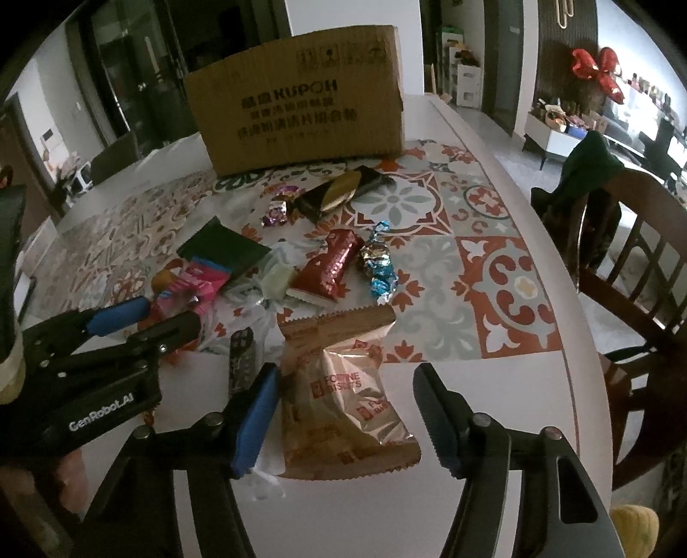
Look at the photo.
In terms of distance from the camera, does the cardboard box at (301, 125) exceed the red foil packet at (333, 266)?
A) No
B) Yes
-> B)
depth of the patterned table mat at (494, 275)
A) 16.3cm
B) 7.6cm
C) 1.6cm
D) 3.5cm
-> A)
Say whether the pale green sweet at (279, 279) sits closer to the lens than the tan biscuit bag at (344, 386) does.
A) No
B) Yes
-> A)
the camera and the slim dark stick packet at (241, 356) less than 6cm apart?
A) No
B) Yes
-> A)
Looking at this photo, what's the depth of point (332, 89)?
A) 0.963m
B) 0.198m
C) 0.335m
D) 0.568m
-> B)
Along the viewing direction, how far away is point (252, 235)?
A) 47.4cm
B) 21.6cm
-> B)
